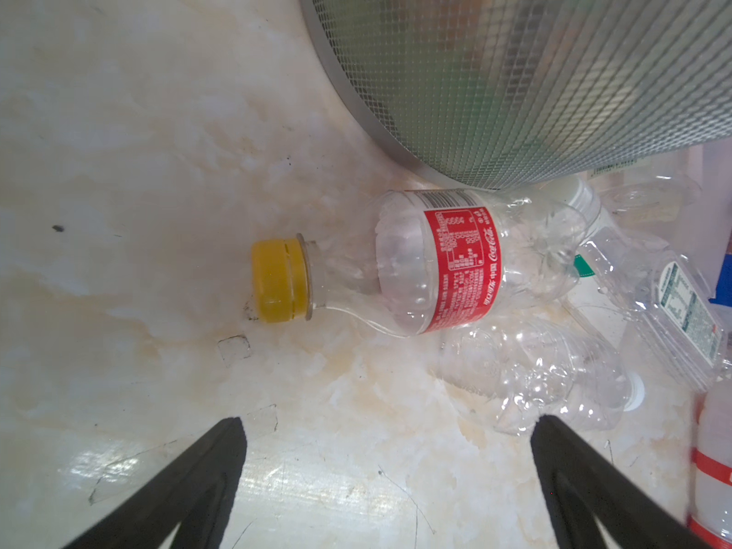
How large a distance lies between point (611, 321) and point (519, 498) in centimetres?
15.0

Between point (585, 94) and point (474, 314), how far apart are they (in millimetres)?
84

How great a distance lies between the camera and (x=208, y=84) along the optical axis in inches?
5.54

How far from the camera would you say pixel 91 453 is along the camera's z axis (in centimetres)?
12.7

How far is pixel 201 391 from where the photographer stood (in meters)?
0.140

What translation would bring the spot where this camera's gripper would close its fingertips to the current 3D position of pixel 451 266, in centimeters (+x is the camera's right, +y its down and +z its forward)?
(2.7, -5.0, 2.1)

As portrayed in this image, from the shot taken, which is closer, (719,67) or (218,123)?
(719,67)

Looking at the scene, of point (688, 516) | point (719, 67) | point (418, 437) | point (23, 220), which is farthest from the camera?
point (688, 516)

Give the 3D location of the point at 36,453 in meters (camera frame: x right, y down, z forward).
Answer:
(-0.118, 0.060, 0.122)

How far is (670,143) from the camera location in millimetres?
106

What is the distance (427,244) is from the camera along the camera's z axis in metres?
0.116

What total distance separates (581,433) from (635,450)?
75mm

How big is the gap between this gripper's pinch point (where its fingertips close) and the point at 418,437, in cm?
9.4

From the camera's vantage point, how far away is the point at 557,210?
17.2 centimetres

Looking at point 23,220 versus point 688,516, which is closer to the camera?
point 23,220

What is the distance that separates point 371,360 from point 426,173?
0.336 ft

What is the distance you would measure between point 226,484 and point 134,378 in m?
0.068

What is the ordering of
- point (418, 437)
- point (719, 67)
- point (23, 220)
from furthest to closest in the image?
point (418, 437) → point (23, 220) → point (719, 67)

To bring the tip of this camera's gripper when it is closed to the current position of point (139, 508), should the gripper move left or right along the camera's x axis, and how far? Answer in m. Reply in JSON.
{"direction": "left", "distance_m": 0.051}

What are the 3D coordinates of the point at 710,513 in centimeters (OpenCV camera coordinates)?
(31.5, 20.4, 26.7)

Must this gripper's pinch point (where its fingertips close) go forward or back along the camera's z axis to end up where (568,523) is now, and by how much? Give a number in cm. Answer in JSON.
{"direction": "back", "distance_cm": 1.7}

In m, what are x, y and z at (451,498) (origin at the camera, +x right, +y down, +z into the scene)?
(0.052, 0.125, 0.185)

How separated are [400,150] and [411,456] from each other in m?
0.159

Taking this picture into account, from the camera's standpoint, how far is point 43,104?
0.122m

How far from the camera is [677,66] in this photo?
0.071 metres

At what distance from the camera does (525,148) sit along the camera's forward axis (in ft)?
0.413

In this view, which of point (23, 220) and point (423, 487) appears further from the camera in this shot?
point (423, 487)
